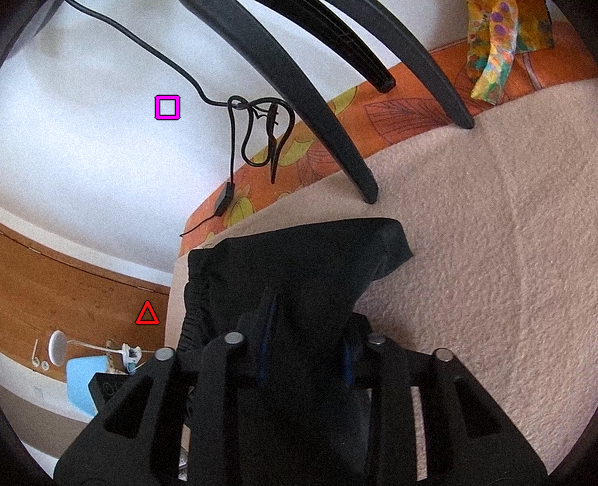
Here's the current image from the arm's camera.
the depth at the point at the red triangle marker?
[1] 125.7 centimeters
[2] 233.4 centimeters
[1] 125.7 centimeters

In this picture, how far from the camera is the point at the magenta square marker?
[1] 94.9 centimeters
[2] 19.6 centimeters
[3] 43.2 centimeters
[2] 19.6 centimeters

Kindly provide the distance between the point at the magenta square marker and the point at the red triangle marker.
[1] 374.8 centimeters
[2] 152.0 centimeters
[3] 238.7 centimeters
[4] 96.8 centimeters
[2] 152.0 centimeters

